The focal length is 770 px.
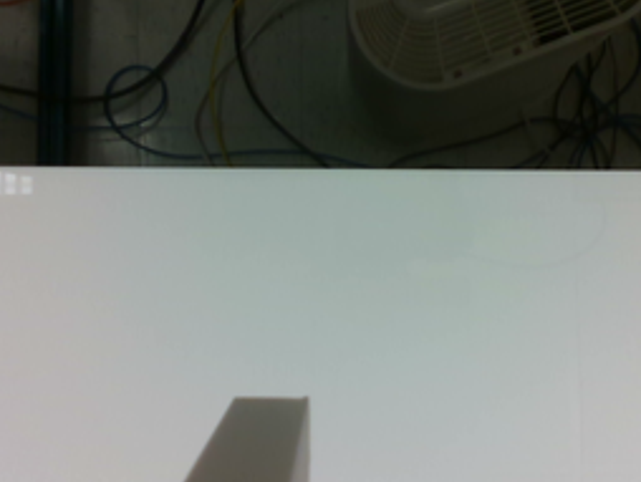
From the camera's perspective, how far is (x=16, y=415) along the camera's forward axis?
0.461 metres

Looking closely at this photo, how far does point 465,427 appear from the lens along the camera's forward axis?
0.446m

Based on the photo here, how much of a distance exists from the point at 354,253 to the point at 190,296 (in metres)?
0.100

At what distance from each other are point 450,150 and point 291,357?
41.51 inches

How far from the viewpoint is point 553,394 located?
1.456ft

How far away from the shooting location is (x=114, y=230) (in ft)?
1.527

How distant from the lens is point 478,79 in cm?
102.6

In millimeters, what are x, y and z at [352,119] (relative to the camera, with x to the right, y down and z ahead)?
(60, -230, 1458)

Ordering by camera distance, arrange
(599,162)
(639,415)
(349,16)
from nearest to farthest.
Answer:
(639,415) < (349,16) < (599,162)

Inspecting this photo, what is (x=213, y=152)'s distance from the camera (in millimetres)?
1476

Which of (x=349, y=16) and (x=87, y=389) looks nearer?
(x=87, y=389)

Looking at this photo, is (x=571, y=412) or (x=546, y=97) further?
(x=546, y=97)

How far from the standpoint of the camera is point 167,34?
148.9cm

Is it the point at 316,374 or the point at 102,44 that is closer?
the point at 316,374

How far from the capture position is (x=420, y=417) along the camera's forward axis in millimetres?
447

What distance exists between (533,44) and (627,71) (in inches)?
20.80

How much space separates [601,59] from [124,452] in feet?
4.174

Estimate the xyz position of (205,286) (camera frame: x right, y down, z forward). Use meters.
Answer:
(-0.068, 0.027, 0.459)

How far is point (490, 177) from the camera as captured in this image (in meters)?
0.456

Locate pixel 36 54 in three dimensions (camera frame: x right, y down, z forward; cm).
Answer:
(-54.0, -35.6, 149.6)

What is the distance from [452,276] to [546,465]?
119mm

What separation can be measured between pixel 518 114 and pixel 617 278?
1.049 metres

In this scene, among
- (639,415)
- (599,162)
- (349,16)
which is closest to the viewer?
(639,415)
